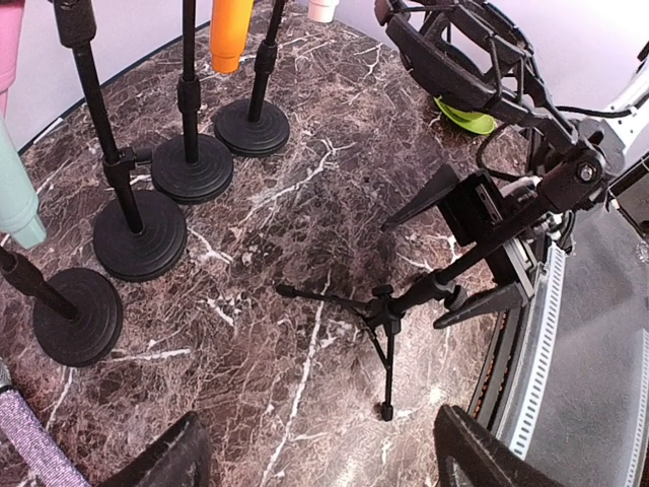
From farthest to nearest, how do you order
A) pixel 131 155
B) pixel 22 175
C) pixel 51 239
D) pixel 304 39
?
1. pixel 304 39
2. pixel 51 239
3. pixel 131 155
4. pixel 22 175

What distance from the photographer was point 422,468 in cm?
33.0

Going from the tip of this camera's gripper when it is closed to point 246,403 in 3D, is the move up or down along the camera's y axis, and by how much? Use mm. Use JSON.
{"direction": "down", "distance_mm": 106}

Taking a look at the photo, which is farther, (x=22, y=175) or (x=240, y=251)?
(x=240, y=251)

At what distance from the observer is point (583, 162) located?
161mm

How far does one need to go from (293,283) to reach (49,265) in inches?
11.64

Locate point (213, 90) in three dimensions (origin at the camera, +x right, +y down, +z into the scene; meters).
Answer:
(-0.163, -0.245, 0.501)

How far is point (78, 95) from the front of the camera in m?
0.44

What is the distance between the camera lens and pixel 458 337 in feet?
1.36

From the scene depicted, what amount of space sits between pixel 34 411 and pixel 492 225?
48.3 centimetres

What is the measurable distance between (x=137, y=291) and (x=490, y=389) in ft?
1.47

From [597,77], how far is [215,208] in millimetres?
828

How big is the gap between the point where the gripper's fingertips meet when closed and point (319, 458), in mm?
277

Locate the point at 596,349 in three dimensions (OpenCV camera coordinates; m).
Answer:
(0.509, 0.189, 0.469)

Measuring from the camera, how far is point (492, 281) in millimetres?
470

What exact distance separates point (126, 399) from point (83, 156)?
0.32m

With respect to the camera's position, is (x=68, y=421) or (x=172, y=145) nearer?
(x=68, y=421)

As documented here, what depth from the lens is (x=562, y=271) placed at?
0.52 meters

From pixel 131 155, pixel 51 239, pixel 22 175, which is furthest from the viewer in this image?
pixel 51 239

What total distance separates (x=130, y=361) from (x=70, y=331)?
0.234ft

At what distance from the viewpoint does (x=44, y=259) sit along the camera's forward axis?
32.5 cm

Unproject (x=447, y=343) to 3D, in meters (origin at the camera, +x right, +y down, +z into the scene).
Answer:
(0.166, 0.124, 0.408)

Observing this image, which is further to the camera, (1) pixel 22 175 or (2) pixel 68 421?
(2) pixel 68 421

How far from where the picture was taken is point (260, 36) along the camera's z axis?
0.60 meters

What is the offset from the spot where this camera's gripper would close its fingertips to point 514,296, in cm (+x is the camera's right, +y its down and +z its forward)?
(16.1, -1.1, 16.1)

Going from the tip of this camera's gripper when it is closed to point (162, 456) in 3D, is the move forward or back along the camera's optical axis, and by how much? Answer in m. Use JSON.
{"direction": "back", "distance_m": 0.028}

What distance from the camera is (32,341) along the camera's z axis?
11.18 inches
